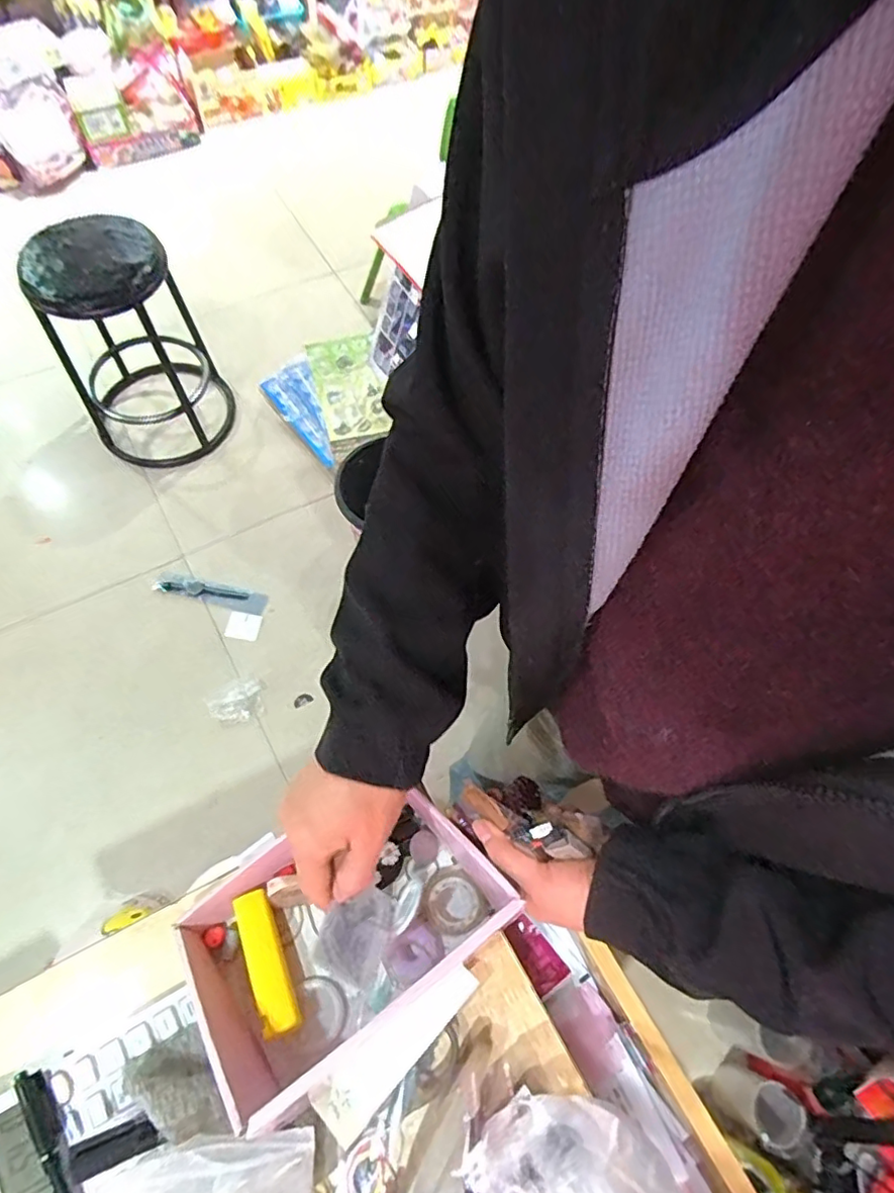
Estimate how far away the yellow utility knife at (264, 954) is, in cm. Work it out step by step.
Edges: (245, 893), (285, 1035)
Physical size across the line of sight ≈ 9.8 cm
Size in the image = √((285 − 245)² + (1035 − 893)²) = 148 px
Focal length ≈ 590 px
Depth = focal length × physical size / size in the image = 590 × 9.8 / 148 = 39.1 cm
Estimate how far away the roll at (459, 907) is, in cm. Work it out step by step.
Edges: (431, 876), (474, 930)
Physical size across the line of sight ≈ 4.9 cm
Size in the image = √((474 − 431)² + (930 − 876)²) = 69 px
Depth = focal length × physical size / size in the image = 590 × 4.9 / 69 = 41.9 cm
